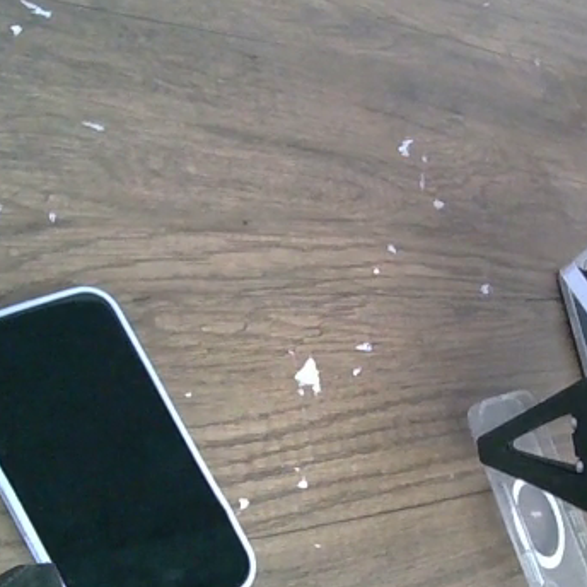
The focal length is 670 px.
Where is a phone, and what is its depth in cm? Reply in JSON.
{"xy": [74, 427], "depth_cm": 27.1}
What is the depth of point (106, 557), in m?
0.26
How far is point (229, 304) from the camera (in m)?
0.34
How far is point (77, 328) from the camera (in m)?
0.29
